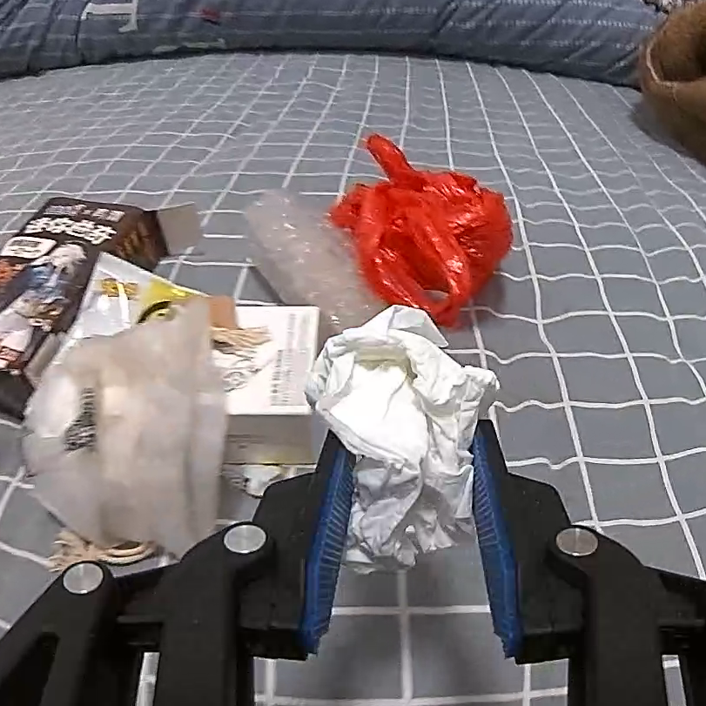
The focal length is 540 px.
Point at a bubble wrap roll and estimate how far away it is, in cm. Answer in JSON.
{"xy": [299, 255], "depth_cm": 29.0}
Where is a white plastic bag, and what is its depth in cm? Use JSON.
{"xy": [134, 429], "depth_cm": 18.5}
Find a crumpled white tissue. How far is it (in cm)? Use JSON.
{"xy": [404, 429], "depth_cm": 10.6}
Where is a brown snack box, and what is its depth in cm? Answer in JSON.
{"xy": [47, 299], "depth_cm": 24.6}
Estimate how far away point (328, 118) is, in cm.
59.5
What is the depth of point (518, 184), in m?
0.481
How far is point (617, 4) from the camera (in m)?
0.770
